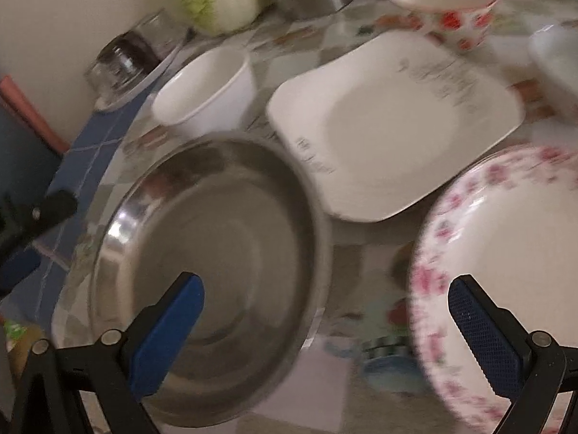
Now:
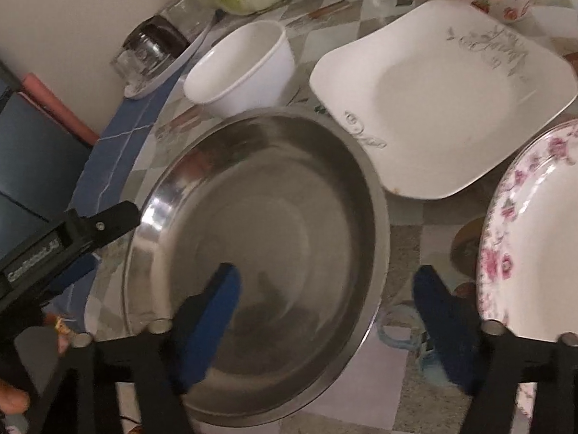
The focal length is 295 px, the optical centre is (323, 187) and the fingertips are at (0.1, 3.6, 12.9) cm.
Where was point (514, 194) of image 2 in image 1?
[450, 217]
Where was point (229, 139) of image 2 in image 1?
[191, 161]
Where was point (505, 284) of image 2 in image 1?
[442, 298]
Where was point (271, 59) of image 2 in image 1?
[234, 85]
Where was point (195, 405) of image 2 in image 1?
[156, 406]
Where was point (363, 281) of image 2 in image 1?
[306, 295]
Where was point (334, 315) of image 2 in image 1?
[281, 325]
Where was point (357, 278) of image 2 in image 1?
[303, 292]
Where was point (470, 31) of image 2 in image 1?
[422, 63]
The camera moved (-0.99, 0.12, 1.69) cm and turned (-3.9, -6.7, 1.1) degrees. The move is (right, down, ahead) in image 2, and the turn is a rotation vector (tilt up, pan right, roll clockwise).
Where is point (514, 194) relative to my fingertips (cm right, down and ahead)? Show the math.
Match in image 1: (450, 217)
Lens distortion: too large to triangulate
Depth by eye ~ 13.3 cm
Right of the camera ~ 10.2 cm
Down from the camera ~ 0.3 cm
From the fingertips = (right, down, depth) - fingertips = (10.2, 0.3, 13.3) - (0.1, 3.6, 12.9) = (10.1, -3.3, 0.4) cm
Between the fingers? no
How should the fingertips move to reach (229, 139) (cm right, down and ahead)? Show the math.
Match in image 1: (191, 161)
Lens distortion: small
Corrected for the turn = (191, 161) rotated by (3.9, 6.7, -1.1) degrees = (229, 144)
Disparity in y = 144 - 139 = 5 px, too small to triangulate
Depth by eye ~ 24.8 cm
Right of the camera ~ -8.2 cm
Down from the camera ~ -4.2 cm
From the fingertips = (right, down, depth) - fingertips = (-8.2, -4.2, 24.8) - (0.1, 3.6, 12.9) = (-8.3, -7.8, 11.9) cm
Between the fingers? no
